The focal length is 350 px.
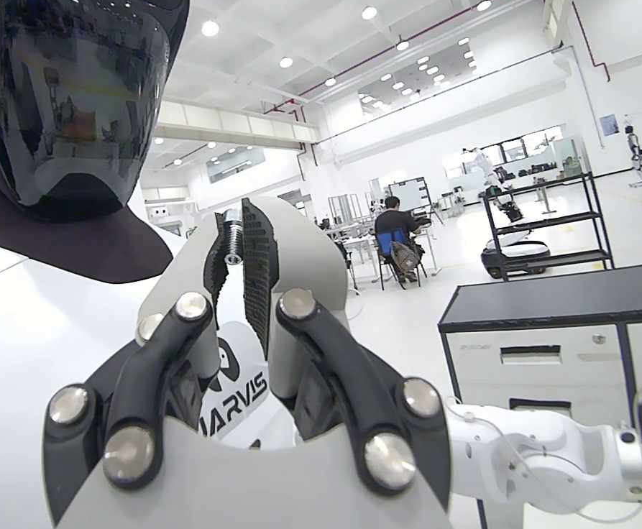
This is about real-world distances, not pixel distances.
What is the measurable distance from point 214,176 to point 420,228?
12.645ft

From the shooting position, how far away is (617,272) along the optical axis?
1041 mm

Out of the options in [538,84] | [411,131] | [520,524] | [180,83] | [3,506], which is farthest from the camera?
[411,131]

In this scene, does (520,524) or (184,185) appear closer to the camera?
(520,524)

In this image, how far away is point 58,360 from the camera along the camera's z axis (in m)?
0.175

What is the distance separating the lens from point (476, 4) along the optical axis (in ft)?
16.872

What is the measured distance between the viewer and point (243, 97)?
601.1 cm

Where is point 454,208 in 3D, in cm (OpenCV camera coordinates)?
(208.6, -88.9, 577.0)

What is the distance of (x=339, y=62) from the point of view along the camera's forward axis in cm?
612.3

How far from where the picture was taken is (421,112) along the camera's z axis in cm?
638.5

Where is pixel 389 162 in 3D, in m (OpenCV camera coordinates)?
(1.279, -1.968, 6.785)

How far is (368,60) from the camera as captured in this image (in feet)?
19.890

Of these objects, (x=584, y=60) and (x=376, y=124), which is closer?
(x=584, y=60)

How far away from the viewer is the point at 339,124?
7.162 metres

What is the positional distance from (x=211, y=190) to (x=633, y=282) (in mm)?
6226

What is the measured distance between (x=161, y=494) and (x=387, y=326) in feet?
12.254

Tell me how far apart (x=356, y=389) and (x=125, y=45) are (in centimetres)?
27.6
